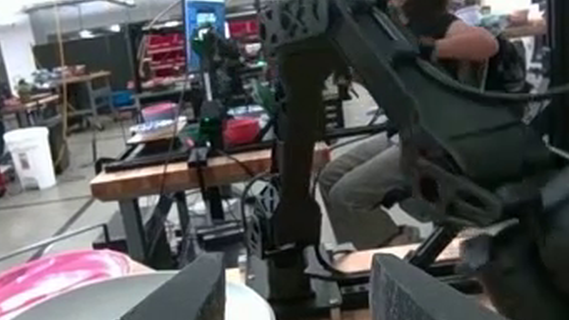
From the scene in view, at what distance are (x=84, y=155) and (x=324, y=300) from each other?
209.14 inches

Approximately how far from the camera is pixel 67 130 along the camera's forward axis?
548.5 centimetres

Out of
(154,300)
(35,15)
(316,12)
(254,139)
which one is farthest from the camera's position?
(35,15)

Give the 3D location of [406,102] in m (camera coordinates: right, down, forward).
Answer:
(0.082, -0.039, 0.372)

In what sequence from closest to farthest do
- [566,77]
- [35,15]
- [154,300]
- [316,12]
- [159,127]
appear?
[154,300] → [316,12] → [566,77] → [159,127] → [35,15]

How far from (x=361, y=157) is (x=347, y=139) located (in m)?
0.10

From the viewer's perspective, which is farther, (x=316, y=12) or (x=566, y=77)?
(x=566, y=77)

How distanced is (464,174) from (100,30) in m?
5.53

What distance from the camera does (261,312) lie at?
0.37 m

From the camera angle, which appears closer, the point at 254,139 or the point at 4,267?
the point at 254,139

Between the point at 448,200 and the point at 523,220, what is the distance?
44 millimetres

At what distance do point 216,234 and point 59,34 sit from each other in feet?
11.53

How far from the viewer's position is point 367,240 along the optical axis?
2.17 metres

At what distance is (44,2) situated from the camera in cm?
512.2

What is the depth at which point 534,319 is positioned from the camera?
28.9cm

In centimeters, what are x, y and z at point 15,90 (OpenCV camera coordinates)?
(-266.8, -68.8, 523.6)

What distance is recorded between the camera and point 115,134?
5.60 m

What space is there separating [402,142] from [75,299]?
0.878ft

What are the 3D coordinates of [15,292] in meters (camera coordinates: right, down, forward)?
(-0.258, 0.127, 0.497)

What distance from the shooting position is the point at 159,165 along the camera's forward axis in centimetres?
177.3

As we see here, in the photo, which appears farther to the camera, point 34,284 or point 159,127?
point 159,127

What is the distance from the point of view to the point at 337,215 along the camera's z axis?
218.3 cm

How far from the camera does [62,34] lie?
17.254 ft
